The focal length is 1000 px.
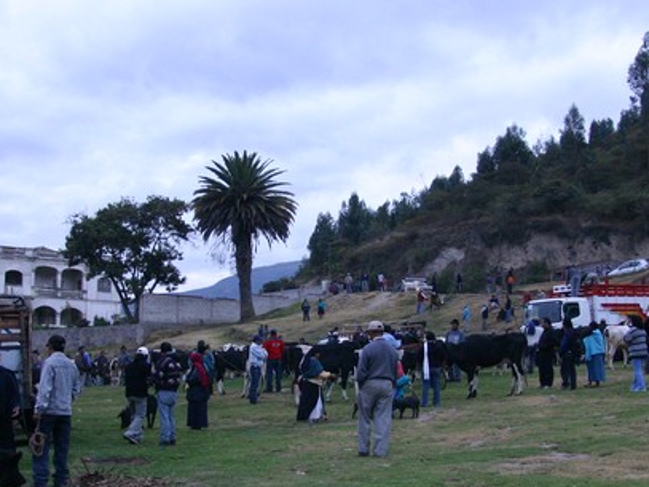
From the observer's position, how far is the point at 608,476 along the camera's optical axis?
10.7 meters

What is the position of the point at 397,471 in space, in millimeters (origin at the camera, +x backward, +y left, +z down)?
(-12140, -901, 2805)

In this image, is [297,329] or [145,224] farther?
[145,224]

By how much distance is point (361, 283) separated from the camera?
75492 millimetres

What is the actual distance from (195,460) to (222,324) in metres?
51.6

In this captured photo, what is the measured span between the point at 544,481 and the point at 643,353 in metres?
10.8

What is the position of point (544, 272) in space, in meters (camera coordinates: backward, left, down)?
(-70.79, -15.59, 2.06)

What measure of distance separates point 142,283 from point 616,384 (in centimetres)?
5287

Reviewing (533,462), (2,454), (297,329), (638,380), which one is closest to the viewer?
(2,454)

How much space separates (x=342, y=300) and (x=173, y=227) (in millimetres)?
16859

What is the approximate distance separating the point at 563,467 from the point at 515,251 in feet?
227

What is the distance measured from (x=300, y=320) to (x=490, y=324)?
1765 cm

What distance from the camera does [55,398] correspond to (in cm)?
1195

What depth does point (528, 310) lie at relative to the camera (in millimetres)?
33133

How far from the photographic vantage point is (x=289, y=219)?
68.5m

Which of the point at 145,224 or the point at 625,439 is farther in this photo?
the point at 145,224

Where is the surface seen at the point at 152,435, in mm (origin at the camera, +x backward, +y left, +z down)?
(-19420, 3396, 3773)

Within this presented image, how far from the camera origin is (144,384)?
1838 centimetres

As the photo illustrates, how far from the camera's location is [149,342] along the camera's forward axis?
59507mm

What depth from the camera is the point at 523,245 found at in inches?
3141

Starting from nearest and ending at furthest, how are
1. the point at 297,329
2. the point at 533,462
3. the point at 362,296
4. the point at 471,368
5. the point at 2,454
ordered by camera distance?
the point at 2,454 < the point at 533,462 < the point at 471,368 < the point at 297,329 < the point at 362,296

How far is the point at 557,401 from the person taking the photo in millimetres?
19932

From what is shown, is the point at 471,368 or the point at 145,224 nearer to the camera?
the point at 471,368
